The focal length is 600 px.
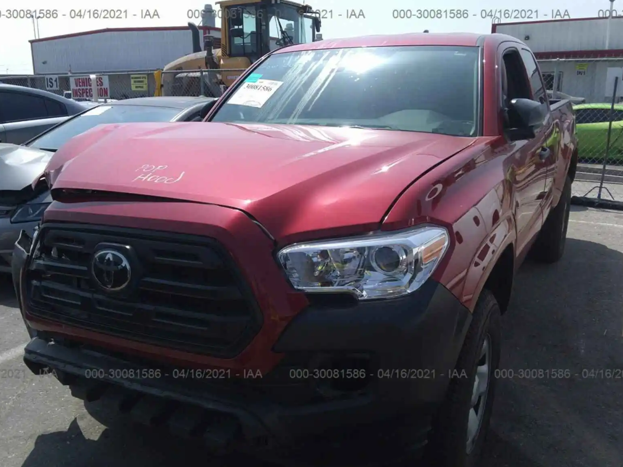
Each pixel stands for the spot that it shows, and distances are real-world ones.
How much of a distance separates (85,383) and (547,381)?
8.52ft

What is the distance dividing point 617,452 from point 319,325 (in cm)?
188

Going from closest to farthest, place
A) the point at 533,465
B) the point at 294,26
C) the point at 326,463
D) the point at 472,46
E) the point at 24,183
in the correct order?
the point at 326,463 → the point at 533,465 → the point at 472,46 → the point at 24,183 → the point at 294,26

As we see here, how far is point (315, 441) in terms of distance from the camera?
195 centimetres

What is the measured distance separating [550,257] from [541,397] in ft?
8.29

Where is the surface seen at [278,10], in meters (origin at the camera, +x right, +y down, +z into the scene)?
(-0.70, -4.77, 12.64)

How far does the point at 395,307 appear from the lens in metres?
1.87

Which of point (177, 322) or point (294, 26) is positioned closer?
point (177, 322)

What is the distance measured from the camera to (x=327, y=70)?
3.47 m

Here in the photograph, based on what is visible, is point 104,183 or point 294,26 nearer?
point 104,183

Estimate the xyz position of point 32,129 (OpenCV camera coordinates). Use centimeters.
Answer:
(-339, -126, 705)

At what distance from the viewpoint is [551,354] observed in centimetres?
387

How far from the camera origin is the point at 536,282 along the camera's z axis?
5.19m

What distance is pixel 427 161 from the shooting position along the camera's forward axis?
93.0 inches

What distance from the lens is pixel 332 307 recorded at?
1.89 m

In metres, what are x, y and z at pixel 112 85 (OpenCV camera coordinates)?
(-7.21, -5.40, 21.26)

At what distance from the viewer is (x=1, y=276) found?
4949 millimetres

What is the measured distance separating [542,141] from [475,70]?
897mm

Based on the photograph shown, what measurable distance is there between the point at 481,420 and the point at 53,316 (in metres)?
1.82

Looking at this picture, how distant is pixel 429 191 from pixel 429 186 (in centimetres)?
3

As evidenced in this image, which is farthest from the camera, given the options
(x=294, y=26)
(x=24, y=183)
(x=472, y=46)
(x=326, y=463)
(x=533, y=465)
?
(x=294, y=26)

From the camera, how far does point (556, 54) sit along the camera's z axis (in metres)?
29.2

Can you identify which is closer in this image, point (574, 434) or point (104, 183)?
point (104, 183)
